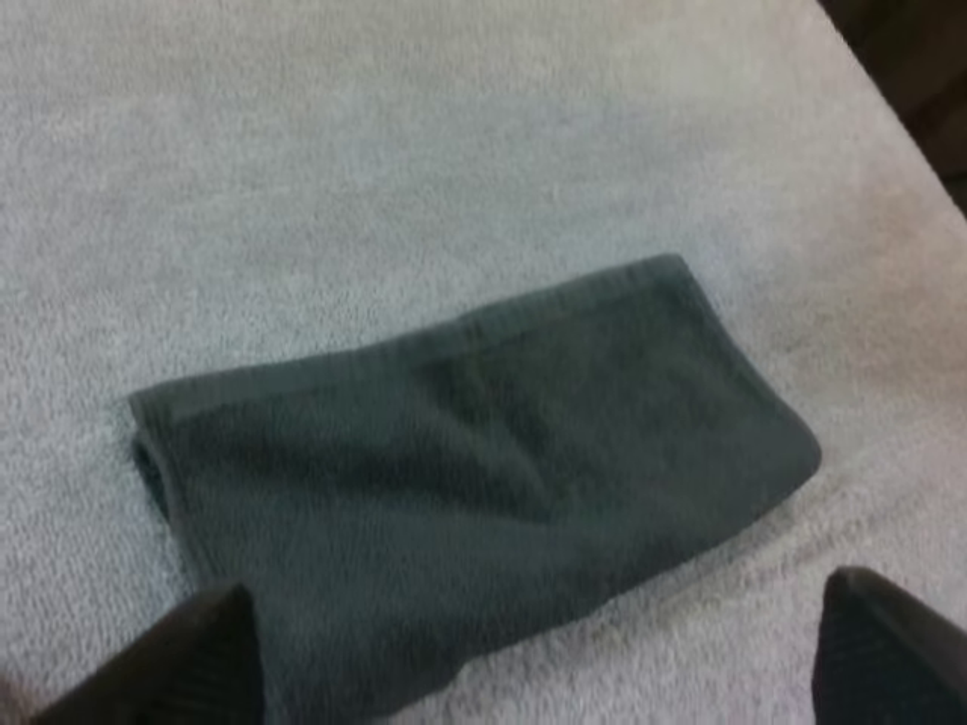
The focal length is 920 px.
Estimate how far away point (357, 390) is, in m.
0.361
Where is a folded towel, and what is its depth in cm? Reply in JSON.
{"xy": [484, 484], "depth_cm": 36.6}
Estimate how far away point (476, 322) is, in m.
0.397
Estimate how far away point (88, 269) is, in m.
0.335
